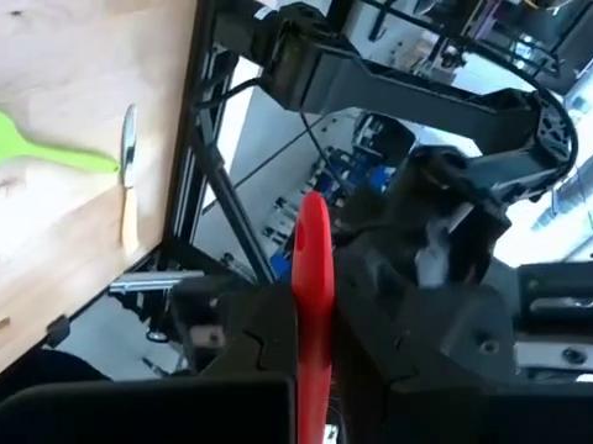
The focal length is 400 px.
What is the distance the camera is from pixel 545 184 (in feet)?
1.196

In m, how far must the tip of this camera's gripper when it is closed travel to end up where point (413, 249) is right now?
0.108

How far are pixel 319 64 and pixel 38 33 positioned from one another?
0.216m

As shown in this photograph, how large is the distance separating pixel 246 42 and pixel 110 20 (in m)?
0.132

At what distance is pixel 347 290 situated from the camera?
9.9 cm

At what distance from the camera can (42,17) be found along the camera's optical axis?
0.816 ft

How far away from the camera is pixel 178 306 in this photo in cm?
18.8

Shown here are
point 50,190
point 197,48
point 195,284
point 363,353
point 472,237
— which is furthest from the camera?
point 197,48

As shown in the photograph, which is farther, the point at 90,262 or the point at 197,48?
the point at 90,262

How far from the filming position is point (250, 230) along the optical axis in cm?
53.2

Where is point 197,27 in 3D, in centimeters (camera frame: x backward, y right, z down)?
(-39.1, -9.9, -19.2)

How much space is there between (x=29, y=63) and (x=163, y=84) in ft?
0.496

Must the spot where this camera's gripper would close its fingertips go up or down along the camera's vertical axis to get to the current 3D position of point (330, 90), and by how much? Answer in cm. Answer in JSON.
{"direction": "up", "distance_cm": 14.3}

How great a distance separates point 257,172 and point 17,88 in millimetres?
3214

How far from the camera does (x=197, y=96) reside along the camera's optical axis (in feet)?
1.457

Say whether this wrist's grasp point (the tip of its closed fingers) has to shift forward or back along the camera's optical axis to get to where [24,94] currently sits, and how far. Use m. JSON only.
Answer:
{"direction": "forward", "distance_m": 0.157}

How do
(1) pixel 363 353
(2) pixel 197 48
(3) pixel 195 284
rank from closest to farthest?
(1) pixel 363 353, (3) pixel 195 284, (2) pixel 197 48

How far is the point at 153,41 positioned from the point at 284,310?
1.134ft

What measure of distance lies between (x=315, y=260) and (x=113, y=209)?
0.413m

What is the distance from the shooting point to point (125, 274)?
1.848ft

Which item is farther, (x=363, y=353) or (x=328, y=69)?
(x=328, y=69)

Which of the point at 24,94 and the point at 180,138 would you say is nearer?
the point at 24,94

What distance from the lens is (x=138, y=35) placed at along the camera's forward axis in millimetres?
331

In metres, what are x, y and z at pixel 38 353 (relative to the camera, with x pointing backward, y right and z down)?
(-0.473, -0.319, 0.163)

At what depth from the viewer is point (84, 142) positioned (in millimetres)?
344

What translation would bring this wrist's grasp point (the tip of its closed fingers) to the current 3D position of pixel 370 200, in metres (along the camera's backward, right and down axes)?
(-0.161, 0.045, -0.035)

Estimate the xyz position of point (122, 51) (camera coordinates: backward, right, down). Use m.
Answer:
(-0.326, -0.145, -0.143)
